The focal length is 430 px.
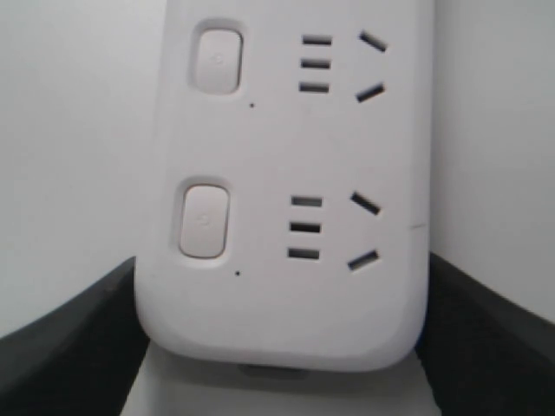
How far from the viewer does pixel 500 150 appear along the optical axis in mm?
137

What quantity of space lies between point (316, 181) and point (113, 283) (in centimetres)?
5.3

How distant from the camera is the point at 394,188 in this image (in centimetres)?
10.3

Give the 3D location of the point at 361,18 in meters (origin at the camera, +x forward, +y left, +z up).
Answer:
(0.111, -0.022, 0.044)

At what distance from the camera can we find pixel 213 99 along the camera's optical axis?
0.108m

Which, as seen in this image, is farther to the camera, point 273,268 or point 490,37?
point 490,37

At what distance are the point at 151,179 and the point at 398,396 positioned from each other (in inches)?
3.64

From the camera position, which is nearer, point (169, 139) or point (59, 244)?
point (169, 139)

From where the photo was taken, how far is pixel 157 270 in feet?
0.330

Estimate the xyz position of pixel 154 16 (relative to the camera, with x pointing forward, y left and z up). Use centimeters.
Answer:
(14.7, 4.1, 5.9)

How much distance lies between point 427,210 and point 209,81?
0.207 ft

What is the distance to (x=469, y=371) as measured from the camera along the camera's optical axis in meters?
0.093

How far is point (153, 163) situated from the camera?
0.107 metres

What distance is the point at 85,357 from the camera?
0.270 ft

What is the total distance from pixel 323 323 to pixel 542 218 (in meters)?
0.082

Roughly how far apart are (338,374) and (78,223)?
0.092 m

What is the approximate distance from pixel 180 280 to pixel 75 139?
0.070m

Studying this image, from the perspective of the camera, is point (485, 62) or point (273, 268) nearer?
point (273, 268)

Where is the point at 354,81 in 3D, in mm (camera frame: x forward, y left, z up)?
(108, -20, 27)

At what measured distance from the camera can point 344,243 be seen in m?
0.100

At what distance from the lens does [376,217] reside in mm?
102
